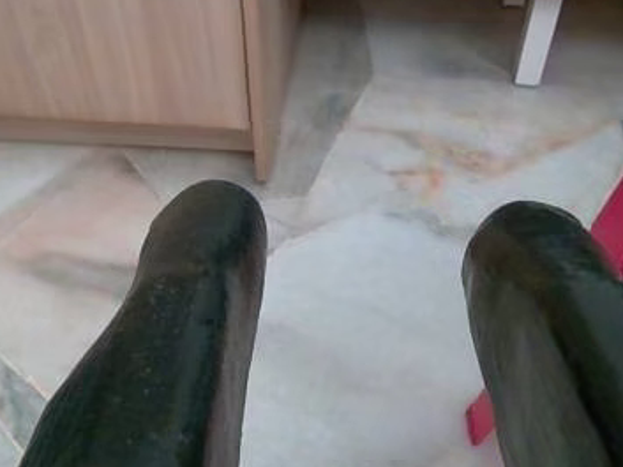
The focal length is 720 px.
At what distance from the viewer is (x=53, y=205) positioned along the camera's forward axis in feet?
3.04

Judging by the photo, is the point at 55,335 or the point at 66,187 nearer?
the point at 55,335

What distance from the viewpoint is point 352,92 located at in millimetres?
1103

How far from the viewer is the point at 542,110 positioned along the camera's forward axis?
1.07 meters

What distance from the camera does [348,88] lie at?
1110 mm

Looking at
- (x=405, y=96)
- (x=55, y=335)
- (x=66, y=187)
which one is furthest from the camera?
(x=405, y=96)

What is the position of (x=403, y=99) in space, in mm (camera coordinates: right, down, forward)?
(139, -206, 1090)

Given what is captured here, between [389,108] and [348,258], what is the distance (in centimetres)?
30.6

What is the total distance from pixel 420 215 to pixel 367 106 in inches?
9.35

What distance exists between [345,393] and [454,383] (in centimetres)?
11.6

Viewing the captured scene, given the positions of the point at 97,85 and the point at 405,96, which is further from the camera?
the point at 405,96

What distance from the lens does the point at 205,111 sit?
879 millimetres

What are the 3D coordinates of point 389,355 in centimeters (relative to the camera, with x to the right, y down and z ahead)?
(8.3, 13.1, 78.1)

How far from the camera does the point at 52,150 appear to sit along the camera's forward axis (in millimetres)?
998

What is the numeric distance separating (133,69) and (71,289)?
268 mm

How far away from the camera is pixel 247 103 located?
864mm

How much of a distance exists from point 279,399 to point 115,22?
450mm

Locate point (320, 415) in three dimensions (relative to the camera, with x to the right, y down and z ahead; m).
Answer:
(0.008, 0.183, 0.731)

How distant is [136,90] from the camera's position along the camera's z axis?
863 millimetres

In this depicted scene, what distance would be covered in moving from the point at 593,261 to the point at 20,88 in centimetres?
89.8

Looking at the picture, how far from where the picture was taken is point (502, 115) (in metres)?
1.07

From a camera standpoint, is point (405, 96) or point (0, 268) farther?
point (405, 96)

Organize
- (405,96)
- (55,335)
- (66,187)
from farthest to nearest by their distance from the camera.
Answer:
(405,96), (66,187), (55,335)
